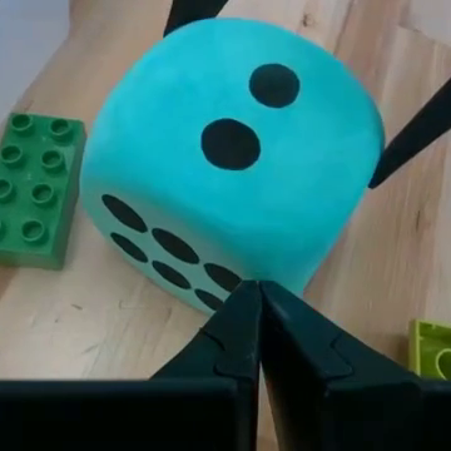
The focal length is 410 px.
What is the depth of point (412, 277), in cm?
19.4
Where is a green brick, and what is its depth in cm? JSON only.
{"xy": [28, 189], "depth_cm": 16.2}
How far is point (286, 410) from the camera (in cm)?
7.8
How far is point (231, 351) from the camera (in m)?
0.066
